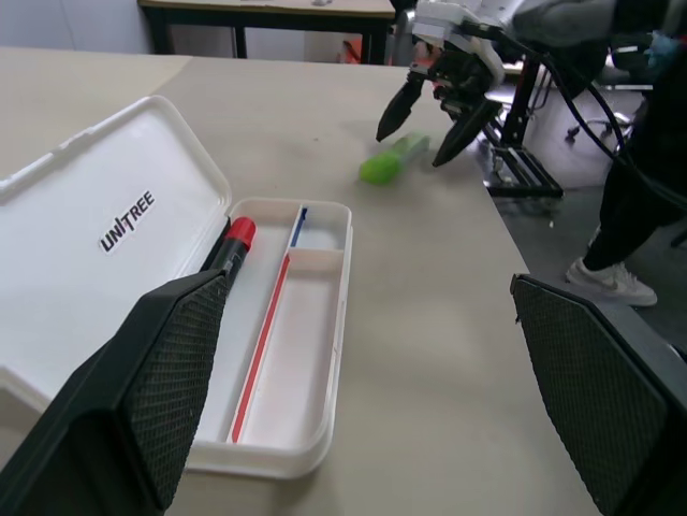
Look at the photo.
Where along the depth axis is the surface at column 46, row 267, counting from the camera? 6.0 inches
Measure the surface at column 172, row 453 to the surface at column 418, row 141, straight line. 14.7 inches
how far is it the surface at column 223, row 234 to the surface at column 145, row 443 8.1 inches
